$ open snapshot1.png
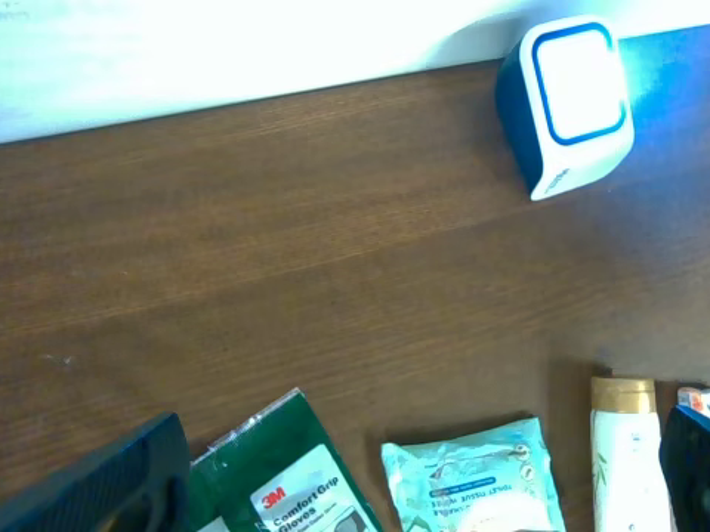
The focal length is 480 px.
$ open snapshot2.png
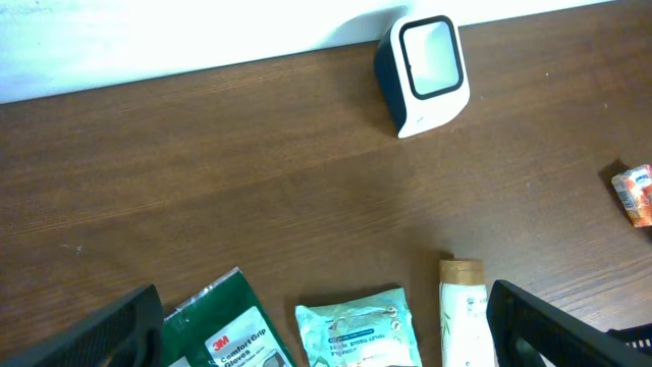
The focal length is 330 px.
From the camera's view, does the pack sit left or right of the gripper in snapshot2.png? Left
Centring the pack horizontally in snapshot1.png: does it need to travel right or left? Left
